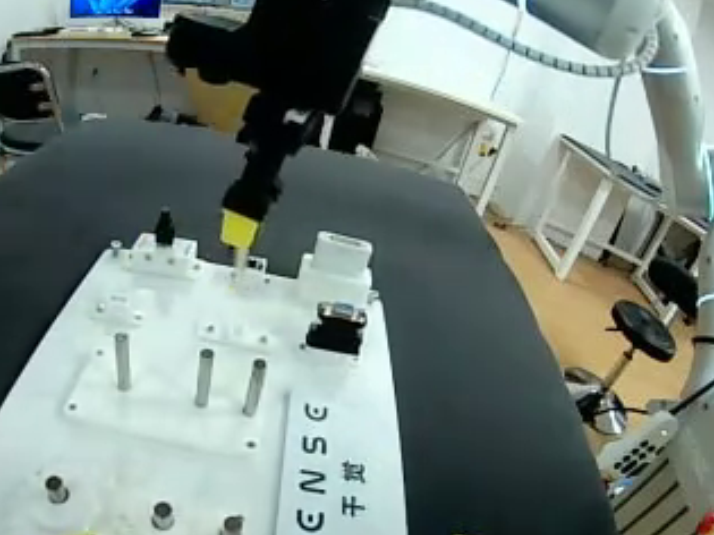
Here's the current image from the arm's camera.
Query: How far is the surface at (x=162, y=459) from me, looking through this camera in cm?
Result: Approx. 23.2 centimeters.
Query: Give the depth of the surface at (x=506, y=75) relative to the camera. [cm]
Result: Approx. 312.4 centimeters.
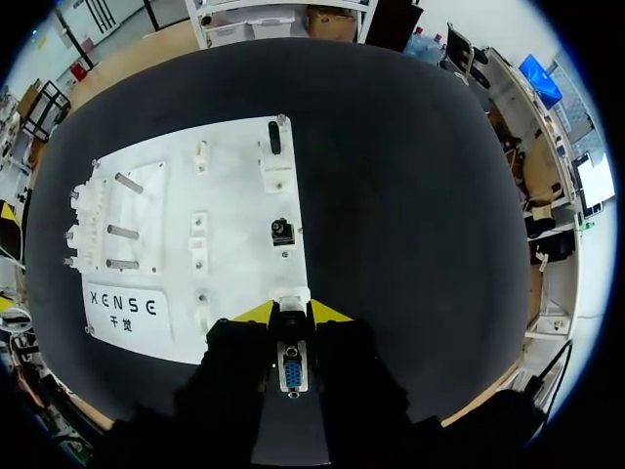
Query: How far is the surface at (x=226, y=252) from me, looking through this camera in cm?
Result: Approx. 17.2 centimeters.
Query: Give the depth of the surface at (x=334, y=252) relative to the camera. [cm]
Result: Approx. 18.6 centimeters.
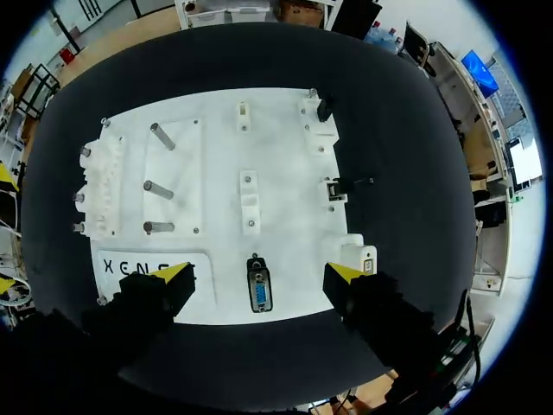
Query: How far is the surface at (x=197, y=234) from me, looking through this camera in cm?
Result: Approx. 15.3 centimeters.
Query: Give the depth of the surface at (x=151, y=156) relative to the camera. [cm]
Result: Approx. 16.0 centimeters.
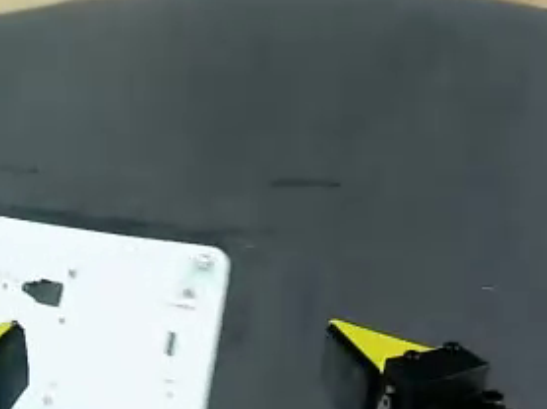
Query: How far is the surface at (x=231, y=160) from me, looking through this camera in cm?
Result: Approx. 26.5 centimeters.
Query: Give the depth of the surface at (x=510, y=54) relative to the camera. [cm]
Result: Approx. 27.6 centimeters.
